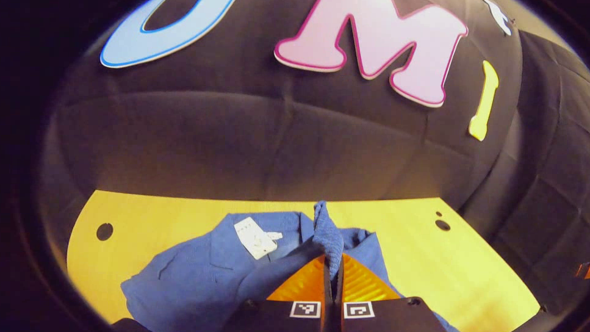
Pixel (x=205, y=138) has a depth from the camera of 32.9 centimeters.
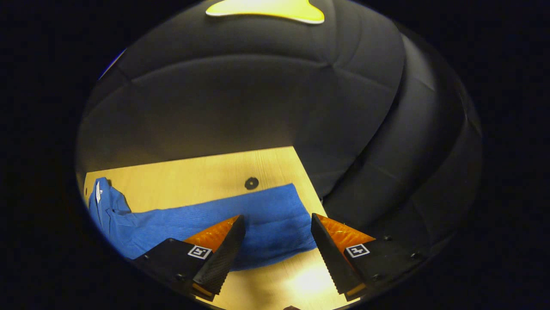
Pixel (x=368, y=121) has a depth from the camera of 29.7 centimeters.
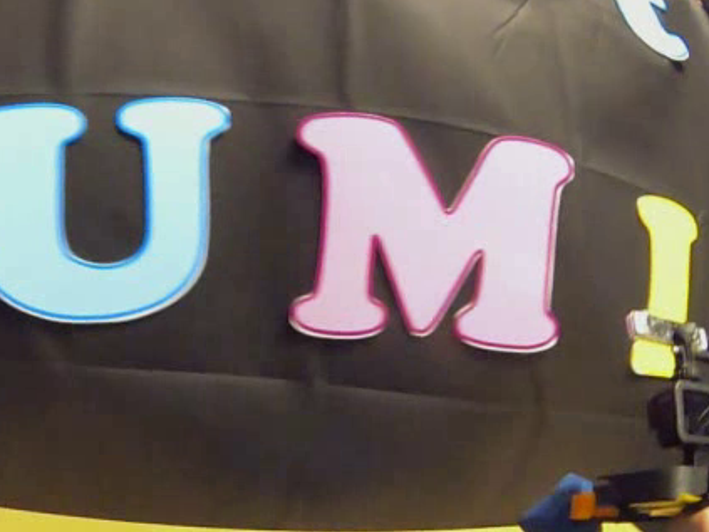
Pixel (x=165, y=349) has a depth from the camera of 62.1 centimeters.
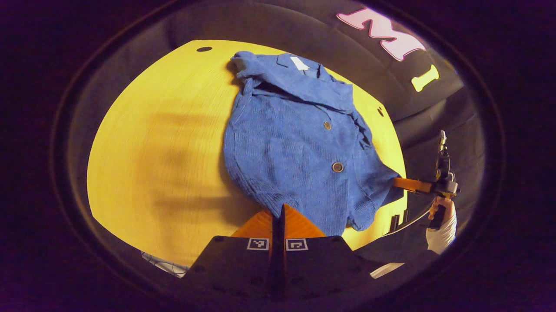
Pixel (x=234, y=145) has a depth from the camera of 20.2 centimeters.
